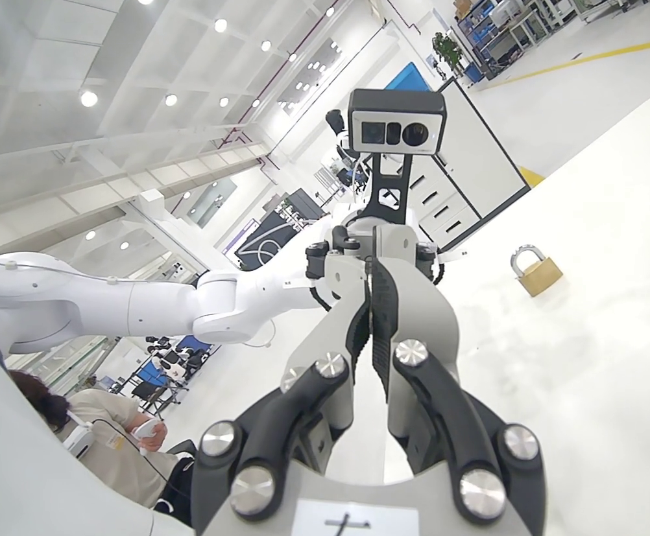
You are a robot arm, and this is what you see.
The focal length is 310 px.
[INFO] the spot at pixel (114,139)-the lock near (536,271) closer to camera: The lock near (536,271)
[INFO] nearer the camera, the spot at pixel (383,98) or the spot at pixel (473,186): The spot at pixel (383,98)
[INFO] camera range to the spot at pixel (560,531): 179 mm
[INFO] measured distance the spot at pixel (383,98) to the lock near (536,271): 275 mm
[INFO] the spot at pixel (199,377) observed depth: 5717 mm
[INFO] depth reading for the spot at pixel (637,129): 395 mm
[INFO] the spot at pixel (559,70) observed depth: 3309 mm
